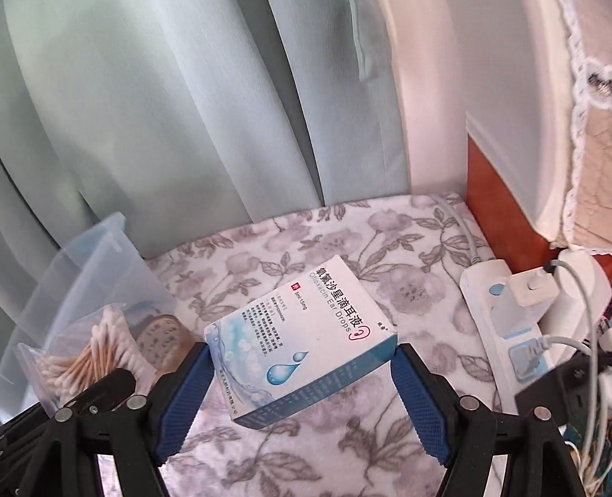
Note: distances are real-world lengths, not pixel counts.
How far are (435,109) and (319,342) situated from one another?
0.347 m

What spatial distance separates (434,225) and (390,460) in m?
0.275

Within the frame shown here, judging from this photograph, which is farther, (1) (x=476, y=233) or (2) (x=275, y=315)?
(1) (x=476, y=233)

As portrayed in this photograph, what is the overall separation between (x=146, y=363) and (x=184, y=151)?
27.8cm

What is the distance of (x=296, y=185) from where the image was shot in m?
0.375

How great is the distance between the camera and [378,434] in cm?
18.5

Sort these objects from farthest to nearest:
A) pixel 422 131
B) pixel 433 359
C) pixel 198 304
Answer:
pixel 198 304 → pixel 422 131 → pixel 433 359

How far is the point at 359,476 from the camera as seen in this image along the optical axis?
0.534ft

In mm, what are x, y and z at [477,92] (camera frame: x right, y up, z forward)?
(175, 164, 214)

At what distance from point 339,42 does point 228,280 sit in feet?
1.097

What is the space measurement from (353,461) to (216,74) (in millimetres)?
391

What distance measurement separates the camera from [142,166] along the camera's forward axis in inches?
13.03

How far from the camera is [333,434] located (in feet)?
0.646

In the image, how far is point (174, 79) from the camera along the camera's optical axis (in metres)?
0.254

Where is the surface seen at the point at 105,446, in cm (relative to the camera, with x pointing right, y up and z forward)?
(-5.9, -5.6, 4.9)

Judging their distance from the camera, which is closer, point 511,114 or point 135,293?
point 511,114

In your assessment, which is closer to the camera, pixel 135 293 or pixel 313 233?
pixel 135 293

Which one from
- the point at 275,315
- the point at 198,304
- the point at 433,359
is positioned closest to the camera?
the point at 275,315

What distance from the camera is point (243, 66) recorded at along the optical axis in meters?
0.243

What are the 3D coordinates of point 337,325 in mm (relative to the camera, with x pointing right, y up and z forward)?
(12, -29, 100)

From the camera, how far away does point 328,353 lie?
0.310 feet

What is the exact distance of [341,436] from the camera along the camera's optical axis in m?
0.193

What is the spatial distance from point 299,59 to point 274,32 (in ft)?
0.144
